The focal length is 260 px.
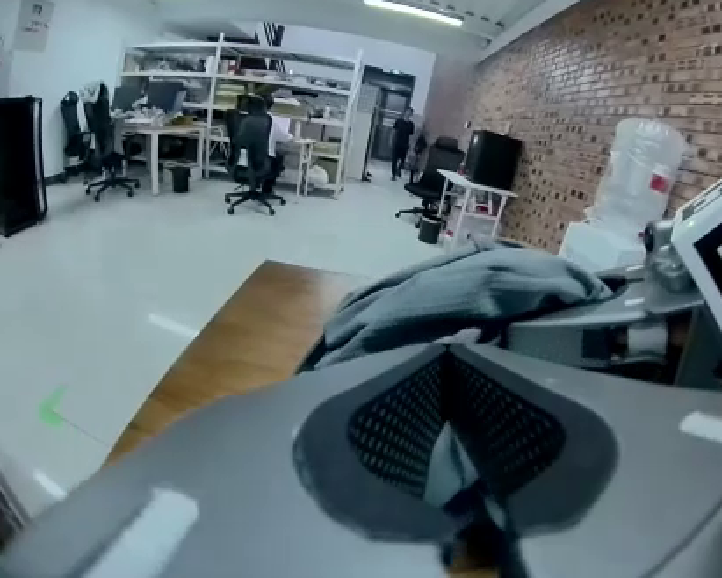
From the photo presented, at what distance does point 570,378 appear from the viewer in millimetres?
66

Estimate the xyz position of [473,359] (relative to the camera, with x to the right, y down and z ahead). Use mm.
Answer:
(40, 28, 93)

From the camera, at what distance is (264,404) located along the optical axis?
0.080 metres

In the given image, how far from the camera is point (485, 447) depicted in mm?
90

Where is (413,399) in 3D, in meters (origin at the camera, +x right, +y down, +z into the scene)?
(0.017, 0.040, 0.095)

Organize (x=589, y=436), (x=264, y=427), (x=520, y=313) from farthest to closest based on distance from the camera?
(x=520, y=313) → (x=264, y=427) → (x=589, y=436)

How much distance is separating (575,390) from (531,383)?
1.3cm

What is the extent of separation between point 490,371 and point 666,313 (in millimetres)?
116

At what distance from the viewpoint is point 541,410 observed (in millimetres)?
62

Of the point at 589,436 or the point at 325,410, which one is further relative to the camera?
the point at 325,410

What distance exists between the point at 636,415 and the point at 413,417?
0.071m

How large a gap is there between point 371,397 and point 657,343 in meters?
0.157

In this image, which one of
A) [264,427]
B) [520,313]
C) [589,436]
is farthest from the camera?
[520,313]

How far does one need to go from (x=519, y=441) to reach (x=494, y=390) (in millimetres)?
18

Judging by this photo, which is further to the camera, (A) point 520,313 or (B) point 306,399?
(A) point 520,313

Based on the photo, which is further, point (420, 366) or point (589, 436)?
point (420, 366)

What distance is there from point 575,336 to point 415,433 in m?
0.110

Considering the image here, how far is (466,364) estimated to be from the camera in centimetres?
9.5

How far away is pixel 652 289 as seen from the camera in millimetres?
101

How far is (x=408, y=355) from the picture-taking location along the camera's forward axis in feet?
0.328

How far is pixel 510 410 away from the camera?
7.5 cm

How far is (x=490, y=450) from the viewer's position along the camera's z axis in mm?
88

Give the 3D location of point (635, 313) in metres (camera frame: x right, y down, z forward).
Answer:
(0.150, 0.025, 0.102)
